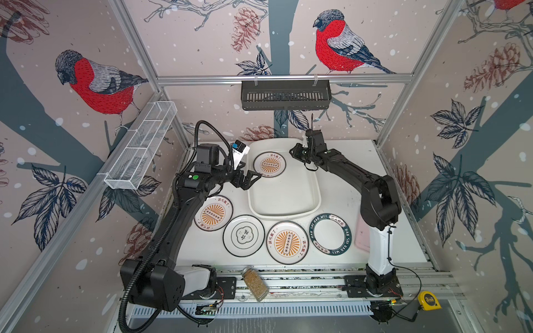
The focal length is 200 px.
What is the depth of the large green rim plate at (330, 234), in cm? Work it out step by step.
True span ≈ 17.9 cm
Edge pixels: (309, 234), (351, 234)
Span in the image = 351 − 309 = 42 px
Distance = focal length × true span ÷ span in the image = 200 × 17.9 ÷ 42 = 85.2 cm
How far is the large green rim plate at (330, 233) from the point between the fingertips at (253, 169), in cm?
44.5
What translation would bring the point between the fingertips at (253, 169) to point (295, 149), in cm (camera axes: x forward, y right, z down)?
10.8, 17.2, -8.2
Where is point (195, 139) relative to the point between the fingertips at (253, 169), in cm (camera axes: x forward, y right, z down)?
-17.7, -14.8, -9.7
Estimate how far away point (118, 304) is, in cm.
72.8
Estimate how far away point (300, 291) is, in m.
0.747
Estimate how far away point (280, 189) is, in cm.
102.1
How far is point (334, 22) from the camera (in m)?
0.801
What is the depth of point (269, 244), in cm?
84.6
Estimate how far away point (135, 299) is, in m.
0.413
